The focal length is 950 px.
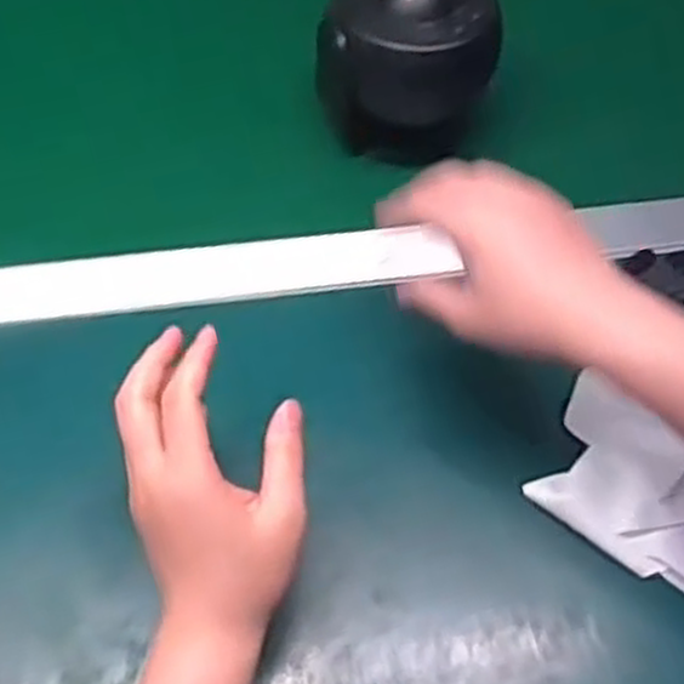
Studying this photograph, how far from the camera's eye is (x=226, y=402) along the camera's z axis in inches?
21.84

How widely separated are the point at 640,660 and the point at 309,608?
6.55 inches

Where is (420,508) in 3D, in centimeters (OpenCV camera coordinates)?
(4.3, 9.1, 52.8)

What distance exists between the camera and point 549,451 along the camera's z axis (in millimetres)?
535

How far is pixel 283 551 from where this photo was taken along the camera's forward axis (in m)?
0.43

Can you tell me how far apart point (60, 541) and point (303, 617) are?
13.4 centimetres

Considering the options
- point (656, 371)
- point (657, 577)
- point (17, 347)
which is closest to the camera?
point (656, 371)

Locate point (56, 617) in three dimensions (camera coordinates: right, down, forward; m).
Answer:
(-0.143, 0.137, 0.484)

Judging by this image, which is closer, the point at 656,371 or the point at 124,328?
the point at 656,371

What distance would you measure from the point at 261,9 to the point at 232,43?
0.132ft

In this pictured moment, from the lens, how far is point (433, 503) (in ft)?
1.73

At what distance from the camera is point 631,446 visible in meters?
0.53

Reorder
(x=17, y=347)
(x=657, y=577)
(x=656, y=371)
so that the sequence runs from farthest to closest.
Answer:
(x=17, y=347)
(x=657, y=577)
(x=656, y=371)

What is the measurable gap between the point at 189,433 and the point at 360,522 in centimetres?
13.7

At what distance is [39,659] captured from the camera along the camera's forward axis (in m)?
0.47

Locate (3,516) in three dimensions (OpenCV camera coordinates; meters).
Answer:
(-0.179, 0.092, 0.511)

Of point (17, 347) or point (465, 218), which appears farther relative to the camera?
point (17, 347)

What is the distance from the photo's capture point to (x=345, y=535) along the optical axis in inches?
20.43

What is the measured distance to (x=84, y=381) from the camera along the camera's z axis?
1.822 ft

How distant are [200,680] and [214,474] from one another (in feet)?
0.28

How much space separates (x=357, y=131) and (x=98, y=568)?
0.32m

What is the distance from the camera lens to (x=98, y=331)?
0.57 metres
